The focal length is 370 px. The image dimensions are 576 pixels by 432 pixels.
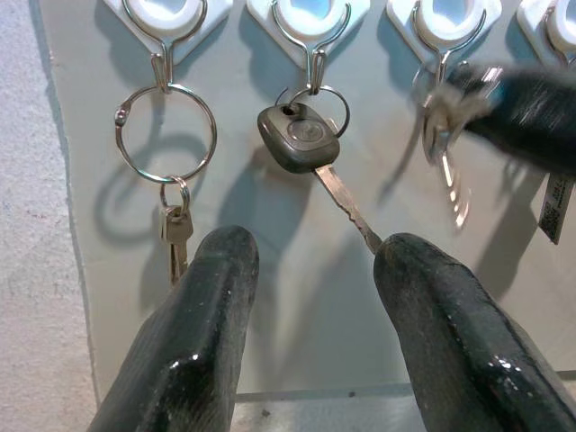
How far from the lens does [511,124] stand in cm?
10.9

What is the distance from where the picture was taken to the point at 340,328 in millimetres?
198

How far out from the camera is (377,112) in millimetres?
168

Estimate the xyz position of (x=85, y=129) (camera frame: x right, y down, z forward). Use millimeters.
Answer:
(-91, -38, 158)

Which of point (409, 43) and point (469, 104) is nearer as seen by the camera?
point (469, 104)

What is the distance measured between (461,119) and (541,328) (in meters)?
0.164

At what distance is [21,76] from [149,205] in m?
0.075

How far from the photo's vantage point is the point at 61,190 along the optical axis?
0.167m

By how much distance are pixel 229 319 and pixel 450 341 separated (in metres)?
0.038

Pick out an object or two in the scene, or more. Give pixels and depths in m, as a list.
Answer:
- small key [177, 227]: 0.164 m
- black-headed key [300, 139]: 0.146 m

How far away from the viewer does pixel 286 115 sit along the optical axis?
15.0 cm

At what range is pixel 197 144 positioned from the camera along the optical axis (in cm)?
16.3

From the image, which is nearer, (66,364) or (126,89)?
(126,89)

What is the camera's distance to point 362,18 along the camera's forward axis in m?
0.155

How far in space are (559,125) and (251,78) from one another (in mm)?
115

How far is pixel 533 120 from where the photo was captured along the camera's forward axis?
0.107 metres

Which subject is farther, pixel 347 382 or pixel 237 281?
pixel 347 382

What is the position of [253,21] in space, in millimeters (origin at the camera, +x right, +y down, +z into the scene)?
(-16, -83, 152)
